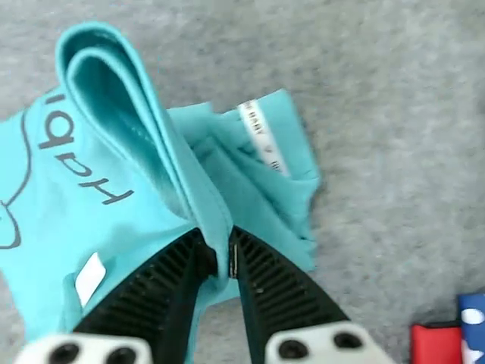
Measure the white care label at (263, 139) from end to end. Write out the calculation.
Actual size ≈ 4.8 cm
Endpoints: (246, 102), (278, 171)
Apparent size = sqrt((278 - 246)^2 + (171 - 102)^2) = 76 px
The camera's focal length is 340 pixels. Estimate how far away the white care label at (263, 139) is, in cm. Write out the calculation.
Distance from the camera = focal length * actual size / apparent size = 340 * 4.8 / 76 = 21.5 cm
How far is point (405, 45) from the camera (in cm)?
23.0
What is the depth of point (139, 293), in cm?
9.1
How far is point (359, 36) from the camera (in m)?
0.226
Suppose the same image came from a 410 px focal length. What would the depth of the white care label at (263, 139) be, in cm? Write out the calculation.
Distance from the camera = focal length * actual size / apparent size = 410 * 4.8 / 76 = 25.9 cm
